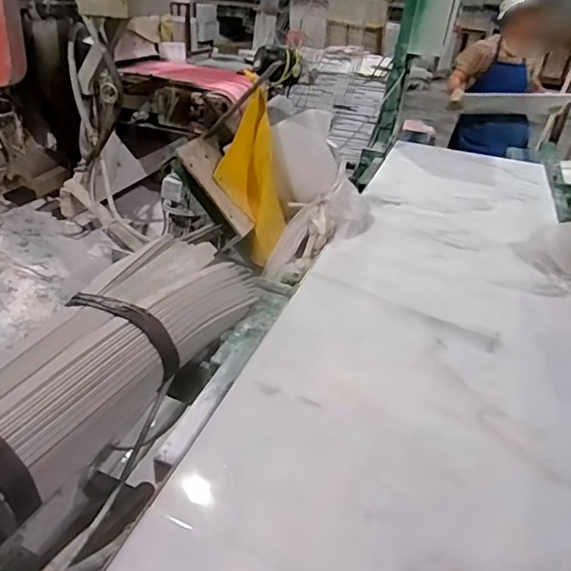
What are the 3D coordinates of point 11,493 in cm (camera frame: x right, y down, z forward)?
(-44.2, 33.6, 81.8)

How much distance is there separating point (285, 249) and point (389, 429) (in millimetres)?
675

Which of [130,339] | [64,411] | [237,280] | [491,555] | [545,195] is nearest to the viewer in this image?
[491,555]

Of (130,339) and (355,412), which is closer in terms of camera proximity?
(355,412)

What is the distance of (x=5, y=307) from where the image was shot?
2163mm

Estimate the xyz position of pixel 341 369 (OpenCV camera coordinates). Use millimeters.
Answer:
(100, 155, 1003)

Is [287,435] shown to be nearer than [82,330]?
Yes

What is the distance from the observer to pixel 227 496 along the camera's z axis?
0.72 m

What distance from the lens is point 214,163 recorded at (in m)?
1.45

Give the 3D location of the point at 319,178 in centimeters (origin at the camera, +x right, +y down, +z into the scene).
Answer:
(9.0, -29.6, 147.4)

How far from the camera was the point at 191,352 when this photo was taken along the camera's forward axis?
116.4cm

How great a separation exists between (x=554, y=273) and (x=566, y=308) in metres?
0.18

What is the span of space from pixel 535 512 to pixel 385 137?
1.94 meters

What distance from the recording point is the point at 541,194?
6.247 ft

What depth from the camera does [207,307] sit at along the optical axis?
117.7 cm

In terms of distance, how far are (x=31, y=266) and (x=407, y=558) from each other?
224.2 centimetres

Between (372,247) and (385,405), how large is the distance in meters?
0.64

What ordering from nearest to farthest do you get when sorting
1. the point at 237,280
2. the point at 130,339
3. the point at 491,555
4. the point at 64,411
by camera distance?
the point at 491,555
the point at 64,411
the point at 130,339
the point at 237,280

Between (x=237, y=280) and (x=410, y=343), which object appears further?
(x=237, y=280)

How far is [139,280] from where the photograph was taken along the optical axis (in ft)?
3.96

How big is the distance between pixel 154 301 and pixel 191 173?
427mm

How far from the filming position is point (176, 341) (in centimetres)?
111.4

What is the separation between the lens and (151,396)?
1.11 m
